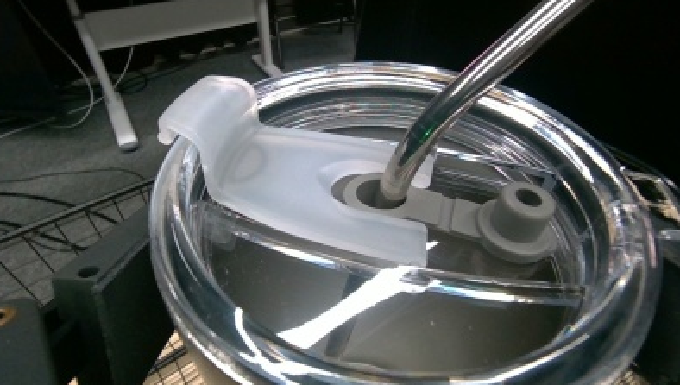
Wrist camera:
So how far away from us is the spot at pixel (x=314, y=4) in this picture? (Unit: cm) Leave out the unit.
211.5
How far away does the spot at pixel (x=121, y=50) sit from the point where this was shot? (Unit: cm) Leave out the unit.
172.6
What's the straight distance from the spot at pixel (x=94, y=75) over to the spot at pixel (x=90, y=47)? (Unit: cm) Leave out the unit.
21.9
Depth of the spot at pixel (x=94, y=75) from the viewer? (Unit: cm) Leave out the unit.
164.3
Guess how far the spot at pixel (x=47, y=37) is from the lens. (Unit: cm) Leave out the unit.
145.5
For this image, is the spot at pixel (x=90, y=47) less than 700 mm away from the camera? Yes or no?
no
